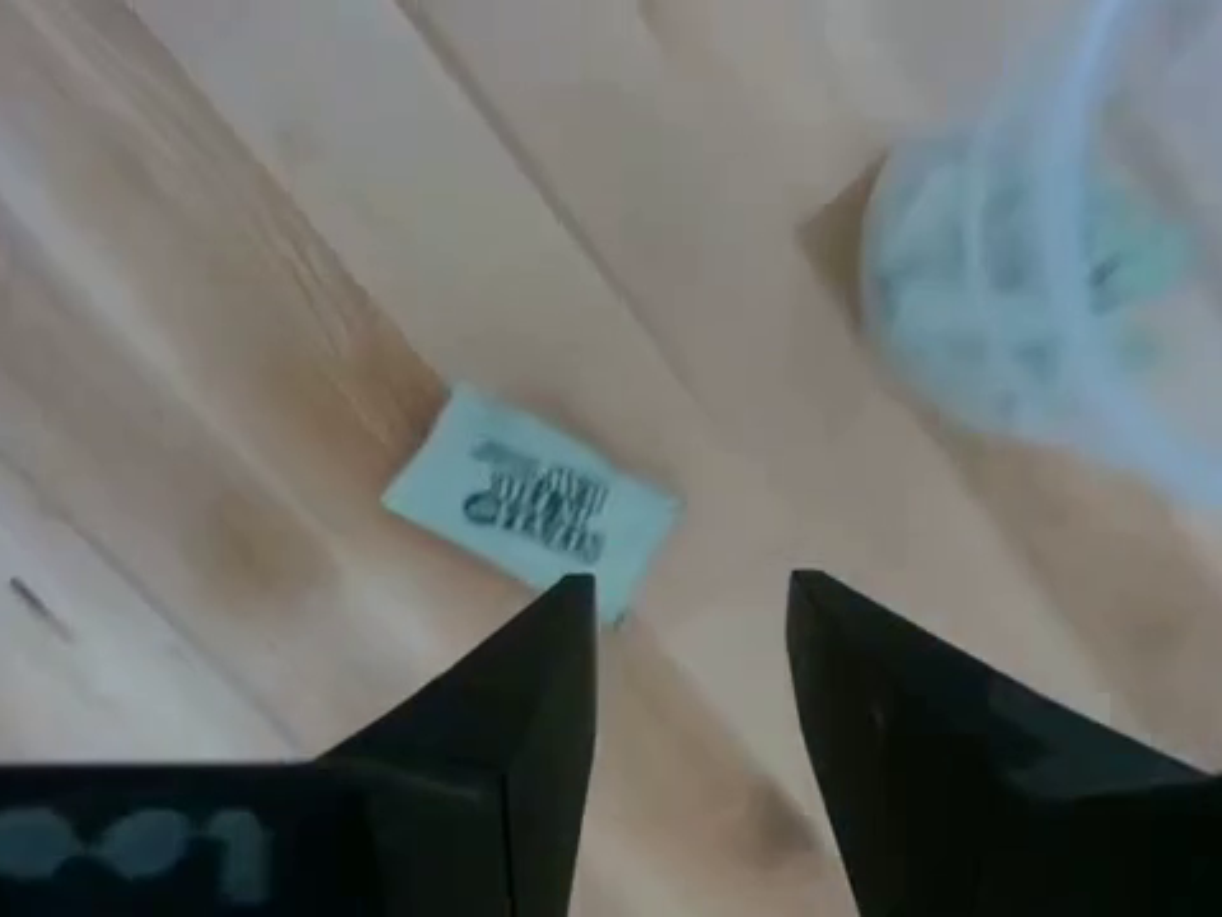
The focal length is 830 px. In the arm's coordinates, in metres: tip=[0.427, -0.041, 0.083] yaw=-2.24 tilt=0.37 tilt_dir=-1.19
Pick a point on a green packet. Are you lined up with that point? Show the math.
Green packet: at (515, 492)
Where the gripper would land: (604, 539)
Offset right in the image ≈ -0.020 m
Offset up in the image ≈ 0.011 m
Image right, in the arm's axes = (cos(yaw), sin(yaw)) = (cos(-2.24), sin(-2.24)) = (-0.620, -0.784)
Image up, in the arm's axes = (-sin(yaw), cos(yaw)) = (0.784, -0.620)
Move = offset right × image right + offset up × image up = -0.020 × (-0.620, -0.784) + 0.011 × (0.784, -0.620) = (0.021, 0.009) m
Target = tip + move = (0.427, -0.041) + (0.021, 0.009) = (0.448, -0.032) m
Length of the move = √(0.021² + 0.009²) = 0.023 m
Lined up (within 0.02 m)? 0.023 ≥ 0.02, so no
